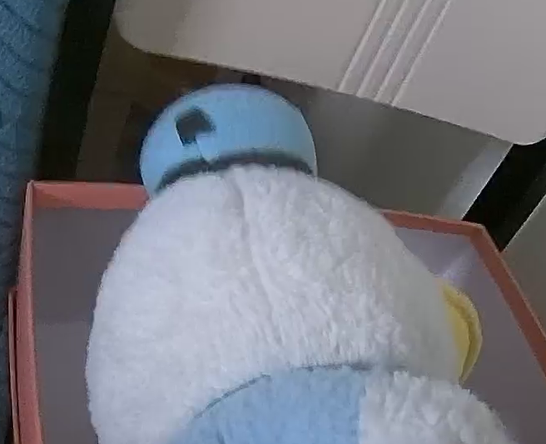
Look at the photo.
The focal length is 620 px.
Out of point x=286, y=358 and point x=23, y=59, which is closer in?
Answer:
point x=286, y=358
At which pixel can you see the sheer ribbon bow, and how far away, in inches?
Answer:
not found
